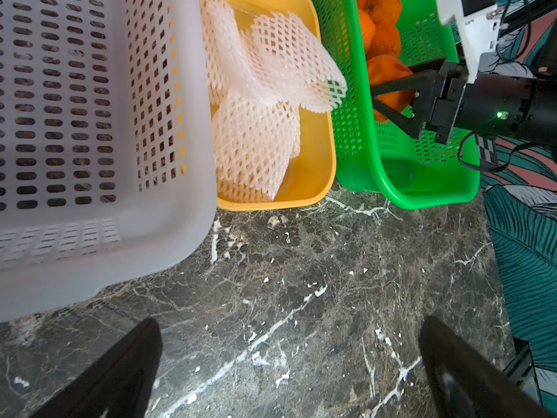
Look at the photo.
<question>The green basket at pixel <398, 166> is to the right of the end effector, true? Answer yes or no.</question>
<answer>Yes.</answer>
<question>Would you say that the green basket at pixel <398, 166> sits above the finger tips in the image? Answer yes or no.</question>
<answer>Yes.</answer>
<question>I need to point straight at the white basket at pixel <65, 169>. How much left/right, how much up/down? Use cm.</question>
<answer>17.0 cm left, 0.2 cm up.</answer>
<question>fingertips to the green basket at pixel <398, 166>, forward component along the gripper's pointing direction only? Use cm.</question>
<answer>Around 35.5 cm.</answer>
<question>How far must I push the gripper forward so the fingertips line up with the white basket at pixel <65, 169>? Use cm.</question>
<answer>Around 12.3 cm.</answer>
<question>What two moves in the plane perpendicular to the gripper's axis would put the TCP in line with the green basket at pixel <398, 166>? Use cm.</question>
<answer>19.1 cm right, 9.9 cm down.</answer>
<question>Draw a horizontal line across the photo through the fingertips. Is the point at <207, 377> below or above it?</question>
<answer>Below.</answer>
